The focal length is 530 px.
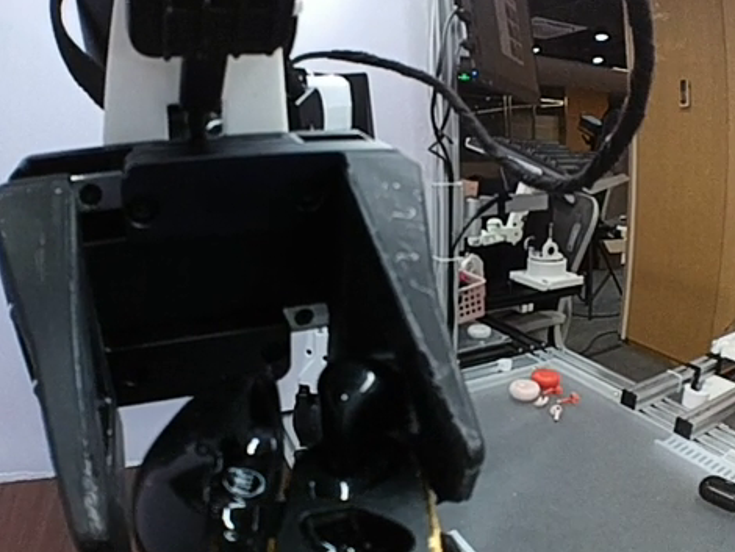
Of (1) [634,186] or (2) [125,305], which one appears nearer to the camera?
(2) [125,305]

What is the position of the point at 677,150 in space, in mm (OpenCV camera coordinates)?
(1639, -665, 2400)

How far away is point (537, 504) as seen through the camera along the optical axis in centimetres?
53.8

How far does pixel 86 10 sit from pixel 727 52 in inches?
110.25

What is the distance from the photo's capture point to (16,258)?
0.080 meters

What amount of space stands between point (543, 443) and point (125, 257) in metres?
0.659

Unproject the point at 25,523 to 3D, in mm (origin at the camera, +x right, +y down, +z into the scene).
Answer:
(-415, 300, 498)

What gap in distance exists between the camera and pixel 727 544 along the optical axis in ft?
1.358

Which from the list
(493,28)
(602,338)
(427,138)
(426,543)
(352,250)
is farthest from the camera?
(602,338)

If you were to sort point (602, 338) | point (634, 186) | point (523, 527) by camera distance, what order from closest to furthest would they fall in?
1. point (523, 527)
2. point (634, 186)
3. point (602, 338)

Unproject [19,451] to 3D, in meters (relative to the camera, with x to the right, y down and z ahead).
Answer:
(-0.505, 0.253, 0.620)

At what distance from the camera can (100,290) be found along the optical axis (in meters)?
0.117

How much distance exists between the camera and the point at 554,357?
939 millimetres

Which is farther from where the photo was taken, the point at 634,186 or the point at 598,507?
the point at 634,186

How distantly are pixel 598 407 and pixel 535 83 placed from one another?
0.537 metres

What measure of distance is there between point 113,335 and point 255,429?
0.197 ft

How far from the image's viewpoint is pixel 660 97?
2447 millimetres

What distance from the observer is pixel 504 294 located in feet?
4.407

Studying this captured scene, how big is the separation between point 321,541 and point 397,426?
0.096ft

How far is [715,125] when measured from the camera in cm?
215.8

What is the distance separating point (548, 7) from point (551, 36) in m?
0.286

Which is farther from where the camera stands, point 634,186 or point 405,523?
point 634,186

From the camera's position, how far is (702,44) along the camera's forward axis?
2122mm
